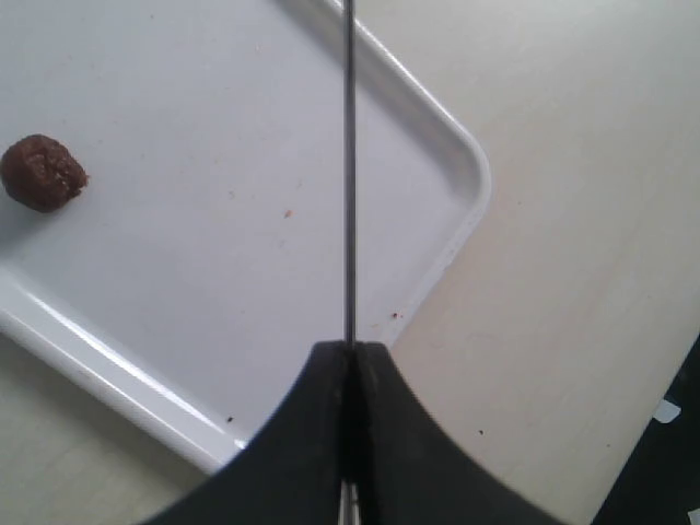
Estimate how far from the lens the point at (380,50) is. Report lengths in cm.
25.9 cm from the camera.
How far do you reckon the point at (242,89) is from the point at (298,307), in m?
Looks like 0.101 m.
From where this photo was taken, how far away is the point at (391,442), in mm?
Around 78 mm.
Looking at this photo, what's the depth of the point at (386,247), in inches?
Roughly 10.3 in.
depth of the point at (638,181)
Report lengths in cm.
Close to 31.9 cm.
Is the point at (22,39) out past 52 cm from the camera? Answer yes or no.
no
